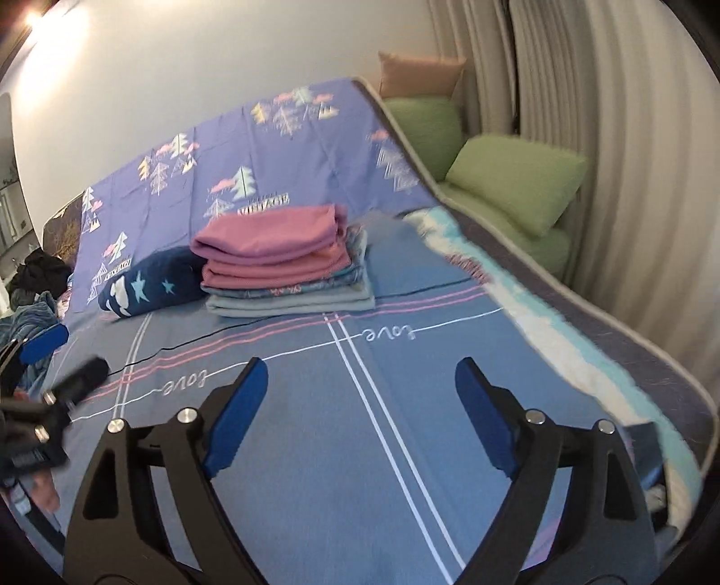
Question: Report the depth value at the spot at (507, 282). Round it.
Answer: about 0.44 m

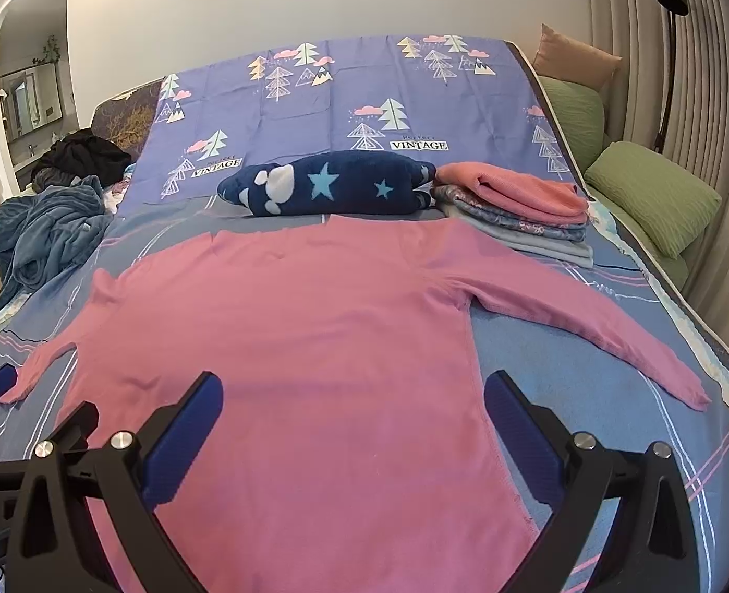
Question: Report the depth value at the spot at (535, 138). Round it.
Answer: about 0.84 m

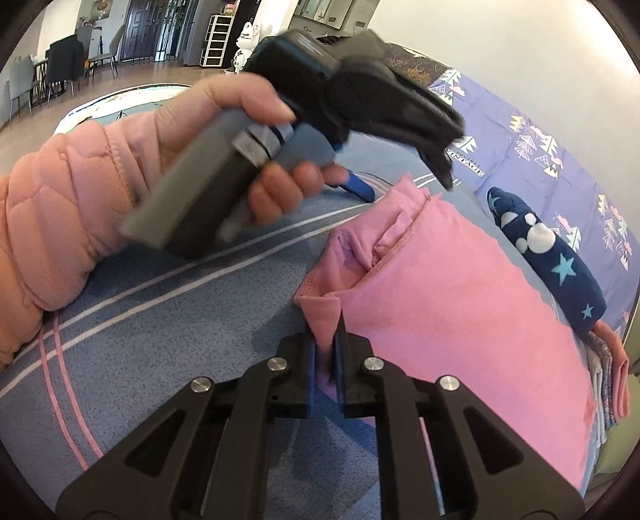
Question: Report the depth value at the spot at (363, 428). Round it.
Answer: about 0.10 m

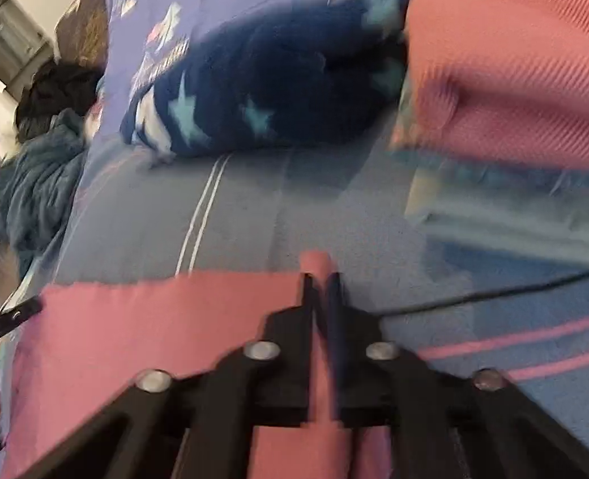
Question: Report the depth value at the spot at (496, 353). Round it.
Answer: about 0.11 m

